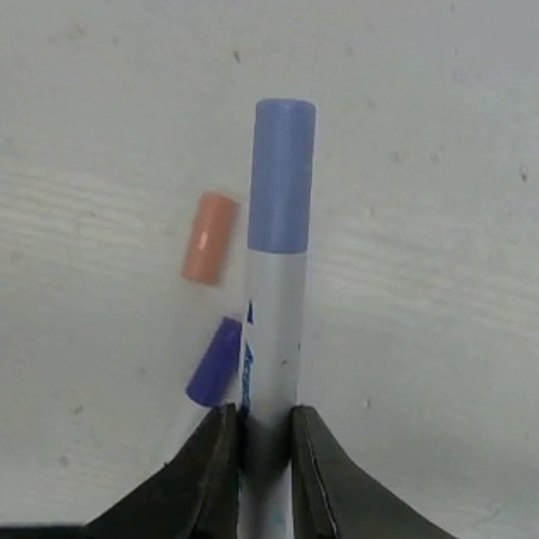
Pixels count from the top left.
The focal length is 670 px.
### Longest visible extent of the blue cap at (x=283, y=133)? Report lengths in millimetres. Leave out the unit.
29

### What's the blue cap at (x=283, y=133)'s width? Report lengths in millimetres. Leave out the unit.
12

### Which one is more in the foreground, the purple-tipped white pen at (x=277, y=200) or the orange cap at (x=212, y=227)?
purple-tipped white pen

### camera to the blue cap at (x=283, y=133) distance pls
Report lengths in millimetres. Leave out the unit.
126

